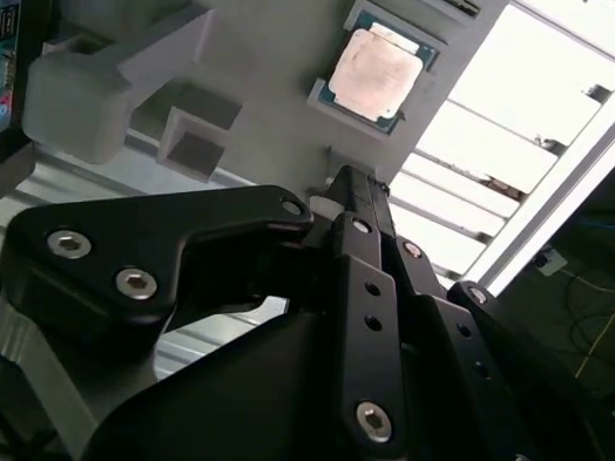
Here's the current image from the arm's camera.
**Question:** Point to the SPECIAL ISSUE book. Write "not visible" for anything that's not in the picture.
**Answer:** not visible

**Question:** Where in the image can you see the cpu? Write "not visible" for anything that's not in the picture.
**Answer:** (382, 68)

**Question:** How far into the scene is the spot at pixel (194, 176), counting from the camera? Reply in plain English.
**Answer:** The spot at pixel (194, 176) lies at roughly 27.5 centimeters from the camera.

